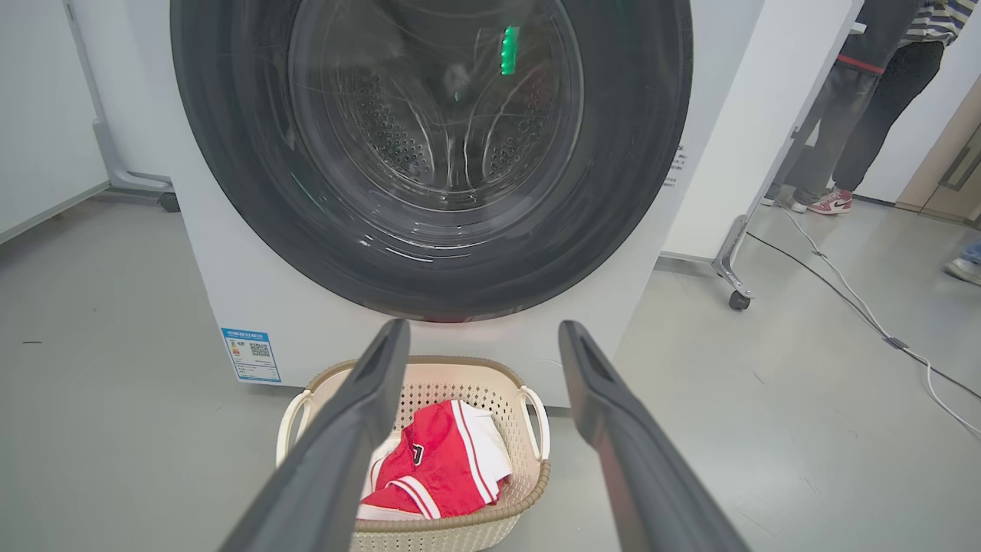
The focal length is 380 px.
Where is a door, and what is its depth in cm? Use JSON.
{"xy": [430, 153], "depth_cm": 43.9}
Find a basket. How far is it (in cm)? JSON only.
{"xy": [529, 475], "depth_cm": 41.7}
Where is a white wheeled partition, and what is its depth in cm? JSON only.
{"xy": [766, 131], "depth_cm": 92.7}
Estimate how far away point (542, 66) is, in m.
0.368
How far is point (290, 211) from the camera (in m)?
0.403
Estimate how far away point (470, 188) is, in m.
0.452
